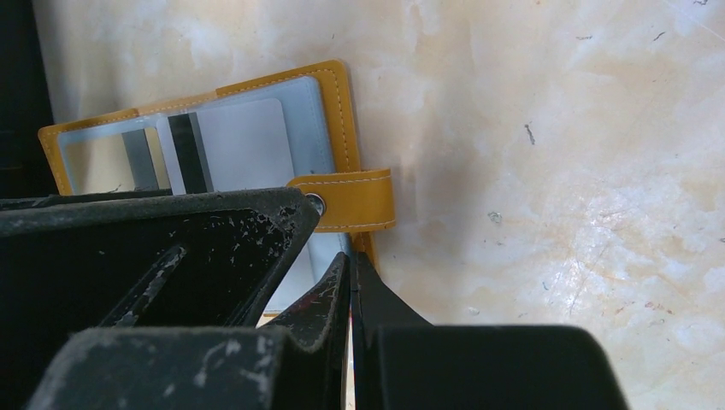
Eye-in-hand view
<question>Can you tell how far the spot at pixel column 216, row 264 is from the camera?
[A] 12 centimetres
[B] 18 centimetres
[C] 8 centimetres</question>
<answer>C</answer>
<question>Okay, how far behind the spot at pixel column 261, row 210 does the spot at pixel column 693, row 389 sit?
[A] 6 centimetres
[B] 17 centimetres
[C] 3 centimetres
[D] 10 centimetres</question>
<answer>C</answer>
<question>From this vantage point, how far off is the spot at pixel column 82, row 33?
[A] 29 centimetres
[B] 18 centimetres</question>
<answer>B</answer>
